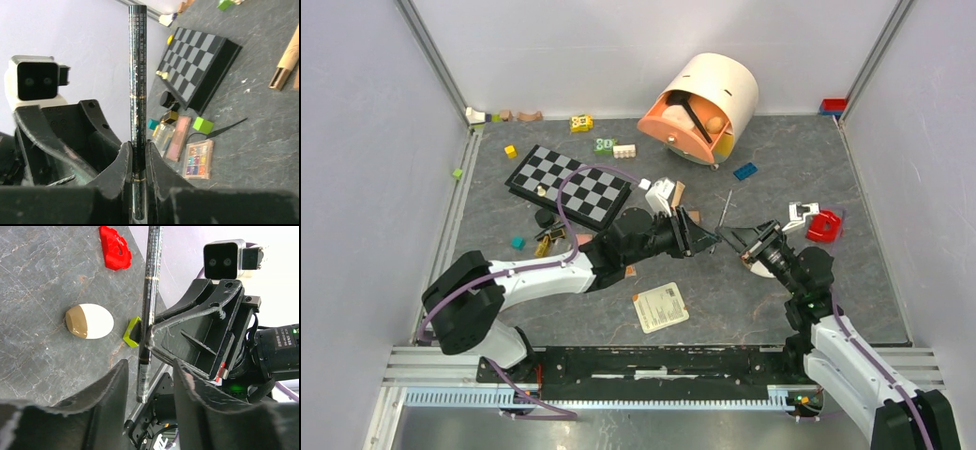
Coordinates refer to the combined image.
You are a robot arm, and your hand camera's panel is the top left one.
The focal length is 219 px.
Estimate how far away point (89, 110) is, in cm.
22.8
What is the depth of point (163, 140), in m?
0.545
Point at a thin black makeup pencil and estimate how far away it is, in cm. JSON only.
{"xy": [137, 76], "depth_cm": 12.1}
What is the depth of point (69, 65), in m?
0.832
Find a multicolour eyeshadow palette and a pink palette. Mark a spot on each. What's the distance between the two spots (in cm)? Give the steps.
Multicolour eyeshadow palette: pixel (198, 159), depth ≈ 41.0 cm
Pink palette: pixel (178, 137), depth ≈ 51.0 cm
Offset in the image plane ≈ 4.0 cm
Depth offset = 51.0 − 41.0 = 10.0 cm
Distance = √(offset in the image plane² + depth offset²) = √(4.0² + 10.0²) = 10.8 cm
